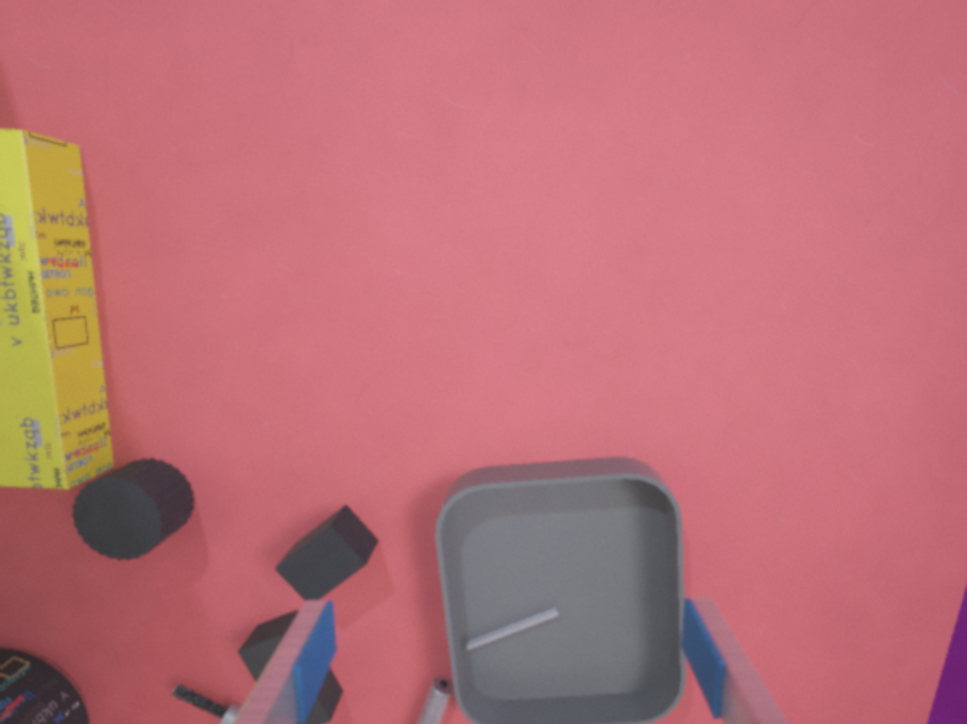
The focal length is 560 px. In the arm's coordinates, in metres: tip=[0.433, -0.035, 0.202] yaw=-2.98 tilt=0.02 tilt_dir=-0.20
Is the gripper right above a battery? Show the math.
Battery: at (428, 723)
Going straight down, the gripper lands at: (515, 433)
Gap right in the image ≈ -0.040 m
Gap up in the image ≈ -0.135 m
Image right, in the arm's axes = (cos(yaw), sin(yaw)) = (cos(-2.98), sin(-2.98)) = (-0.987, -0.161)
Image up, in the arm's axes = (-sin(yaw), cos(yaw)) = (0.161, -0.987)
Move = gap right * image right + gap up * image up = -0.040 * (-0.987, -0.161) + (-0.135) * (0.161, -0.987) = (0.018, 0.140) m
Goal = tip + move = (0.433, -0.035) + (0.018, 0.140) = (0.451, 0.105) m
Distance to move = sqrt(0.018^2 + 0.140^2) = 0.141 m
Lined up (within 0.02 m)? 0.141 >= 0.02, so no
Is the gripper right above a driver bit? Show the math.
Driver bit: at (513, 628)
Going straight down, the gripper lands at: (515, 433)
Gap right in the image ≈ -0.001 m
Gap up in the image ≈ -0.089 m
Image right, in the arm's axes = (cos(yaw), sin(yaw)) = (cos(-2.98), sin(-2.98)) = (-0.987, -0.161)
Image up, in the arm's axes = (-sin(yaw), cos(yaw)) = (0.161, -0.987)
Move = gap right * image right + gap up * image up = -0.001 * (-0.987, -0.161) + (-0.089) * (0.161, -0.987) = (-0.013, 0.088) m
Goal = tip + move = (0.433, -0.035) + (-0.013, 0.088) = (0.420, 0.053) m
Distance to move = sqrt((-0.013)^2 + 0.088^2) = 0.089 m
Lined up (within 0.02 m)? 0.089 >= 0.02, so no
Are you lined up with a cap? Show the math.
Cap: at (134, 508)
Going straight down, the gripper lands at: (515, 433)
Gap right in the image ≈ -0.151 m
Gap up in the image ≈ -0.024 m
Image right, in the arm's axes = (cos(yaw), sin(yaw)) = (cos(-2.98), sin(-2.98)) = (-0.987, -0.161)
Image up, in the arm's axes = (-sin(yaw), cos(yaw)) = (0.161, -0.987)
Move = gap right * image right + gap up * image up = -0.151 * (-0.987, -0.161) + (-0.024) * (0.161, -0.987) = (0.145, 0.048) m
Goal = tip + move = (0.433, -0.035) + (0.145, 0.048) = (0.578, 0.013) m
Distance to move = sqrt(0.145^2 + 0.048^2) = 0.153 m
Lined up (within 0.02 m)? 0.153 >= 0.02, so no
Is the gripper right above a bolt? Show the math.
Bolt: at (208, 705)
Going straight down, the gripper lands at: (515, 433)
Gap right in the image ≈ -0.144 m
Gap up in the image ≈ -0.129 m
Image right, in the arm's axes = (cos(yaw), sin(yaw)) = (cos(-2.98), sin(-2.98)) = (-0.987, -0.161)
Image up, in the arm's axes = (-sin(yaw), cos(yaw)) = (0.161, -0.987)
Move = gap right * image right + gap up * image up = -0.144 * (-0.987, -0.161) + (-0.129) * (0.161, -0.987) = (0.121, 0.151) m
Goal = tip + move = (0.433, -0.035) + (0.121, 0.151) = (0.554, 0.116) m
Distance to move = sqrt(0.121^2 + 0.151^2) = 0.193 m
Lined up (within 0.02 m)? 0.193 >= 0.02, so no
